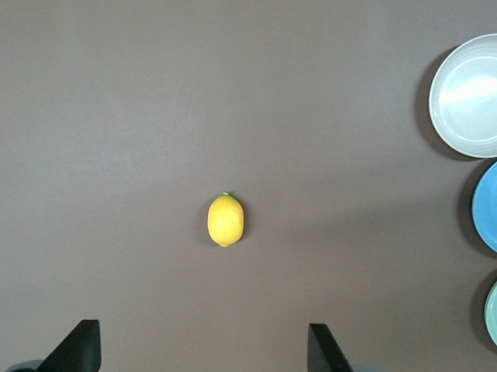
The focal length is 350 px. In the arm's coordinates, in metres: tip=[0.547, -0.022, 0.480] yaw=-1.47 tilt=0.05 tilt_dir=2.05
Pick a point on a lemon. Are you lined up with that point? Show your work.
Lemon: at (225, 212)
Where the gripper would land: (233, 217)
Offset right in the image ≈ -0.012 m
Offset up in the image ≈ 0.008 m
Image right, in the arm's axes = (cos(yaw), sin(yaw)) = (cos(-1.47), sin(-1.47)) = (0.101, -0.995)
Image up, in the arm's axes = (-sin(yaw), cos(yaw)) = (0.995, 0.101)
Move = offset right × image right + offset up × image up = -0.012 × (0.101, -0.995) + 0.008 × (0.995, 0.101) = (0.007, 0.013) m
New position = tip + move = (0.547, -0.022) + (0.007, 0.013) = (0.554, -0.009) m
Distance to move = √(0.007² + 0.013²) = 0.015 m
Lined up (within 0.02 m)? 0.015 < 0.02, so yes
